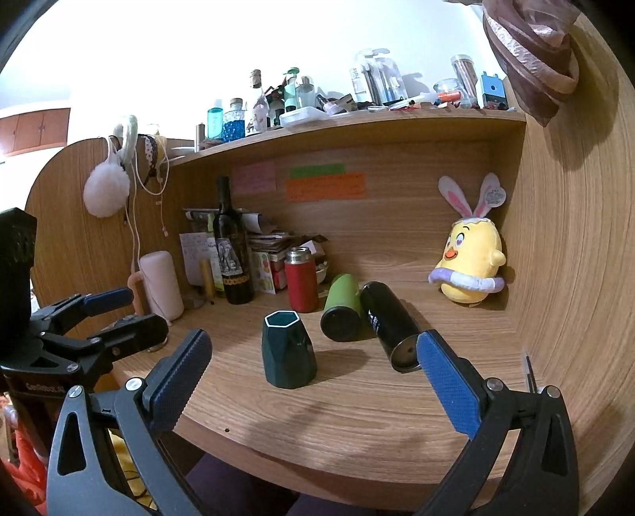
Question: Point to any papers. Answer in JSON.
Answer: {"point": [270, 242]}

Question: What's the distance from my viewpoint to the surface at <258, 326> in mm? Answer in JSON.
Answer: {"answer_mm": 452}

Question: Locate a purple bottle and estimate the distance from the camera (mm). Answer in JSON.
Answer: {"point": null, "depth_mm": null}

